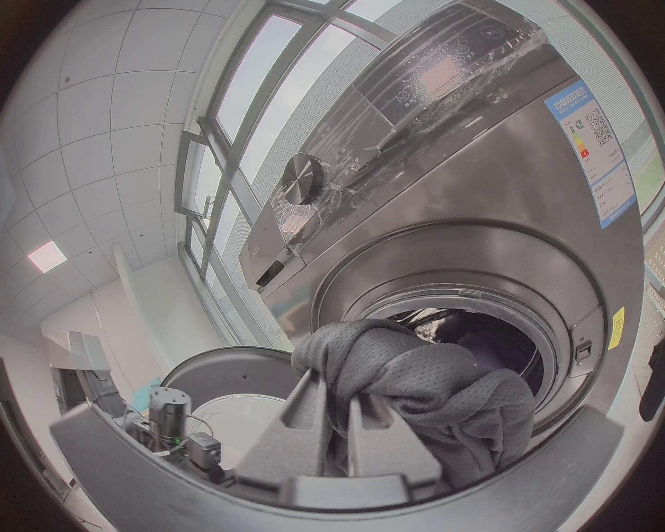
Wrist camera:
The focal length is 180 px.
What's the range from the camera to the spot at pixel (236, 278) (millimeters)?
2299 mm
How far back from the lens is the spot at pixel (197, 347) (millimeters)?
2611 mm
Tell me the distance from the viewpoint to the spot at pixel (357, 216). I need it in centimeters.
17.7 cm
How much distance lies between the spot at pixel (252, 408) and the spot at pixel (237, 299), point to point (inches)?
95.0 in
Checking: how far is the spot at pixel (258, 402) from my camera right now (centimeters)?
25.7 cm
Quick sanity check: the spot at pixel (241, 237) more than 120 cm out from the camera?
yes
